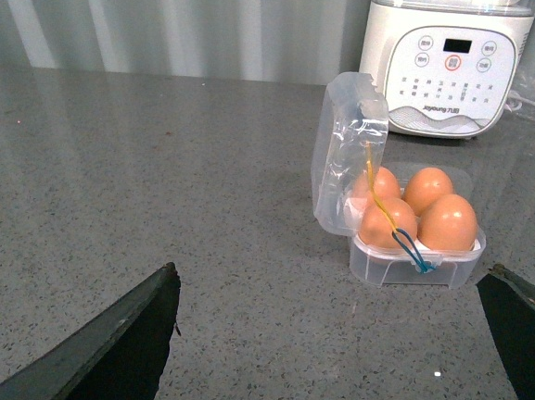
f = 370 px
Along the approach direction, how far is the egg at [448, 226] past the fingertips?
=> 13.8 cm from the fingertips.
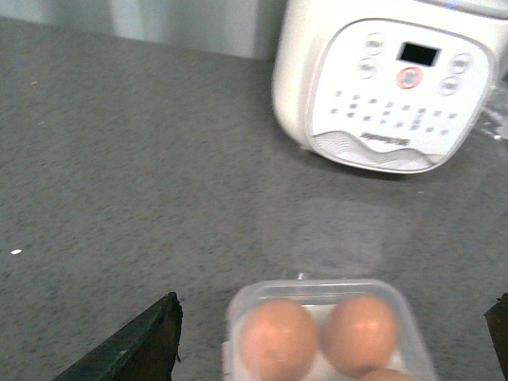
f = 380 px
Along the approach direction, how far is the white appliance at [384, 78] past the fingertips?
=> 25.5 cm from the fingertips.
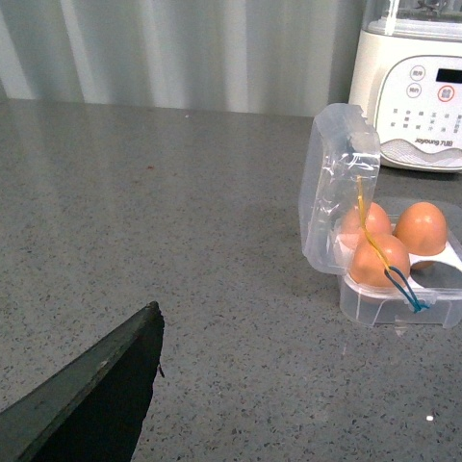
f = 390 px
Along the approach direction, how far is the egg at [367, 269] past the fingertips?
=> 13.7 cm from the fingertips.
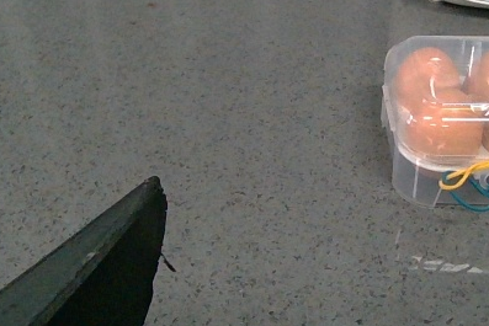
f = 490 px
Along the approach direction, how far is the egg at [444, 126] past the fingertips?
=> 13.6 cm from the fingertips.
